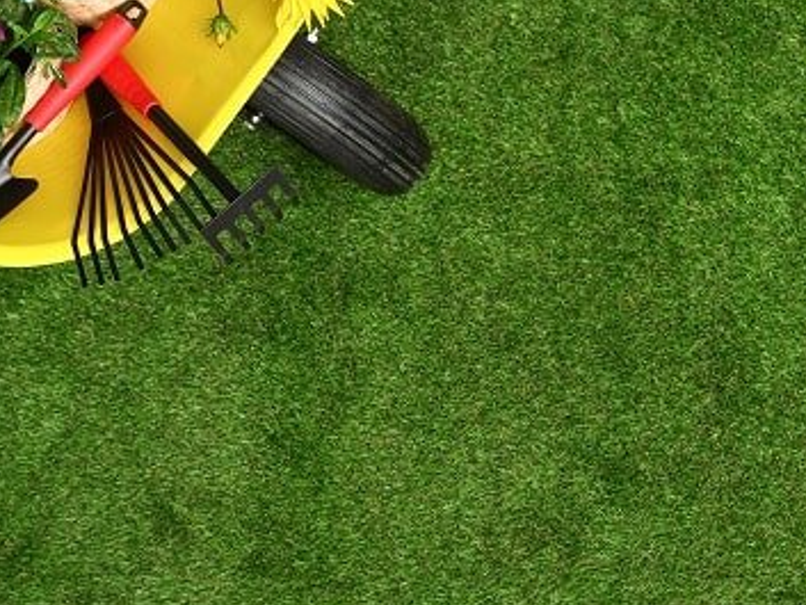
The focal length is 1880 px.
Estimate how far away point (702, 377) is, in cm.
218.0
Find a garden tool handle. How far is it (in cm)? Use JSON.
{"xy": [87, 62], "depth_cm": 158.7}
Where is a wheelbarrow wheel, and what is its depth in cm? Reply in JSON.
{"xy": [341, 119], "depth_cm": 201.1}
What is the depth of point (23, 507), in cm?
210.1
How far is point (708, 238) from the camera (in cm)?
219.7
